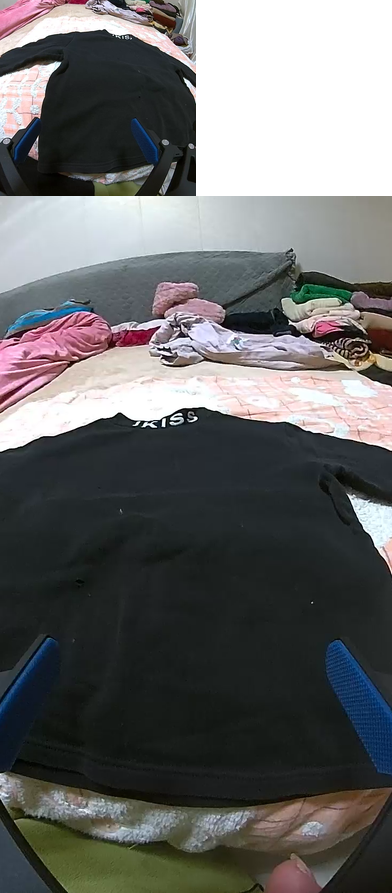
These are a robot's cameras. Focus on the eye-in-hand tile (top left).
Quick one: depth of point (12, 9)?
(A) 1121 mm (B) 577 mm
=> (B) 577 mm
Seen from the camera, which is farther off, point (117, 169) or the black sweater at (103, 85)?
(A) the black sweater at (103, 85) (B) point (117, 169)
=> (A) the black sweater at (103, 85)
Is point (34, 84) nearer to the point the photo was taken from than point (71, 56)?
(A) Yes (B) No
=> (A) Yes
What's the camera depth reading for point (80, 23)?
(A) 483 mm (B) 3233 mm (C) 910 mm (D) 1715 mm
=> (A) 483 mm
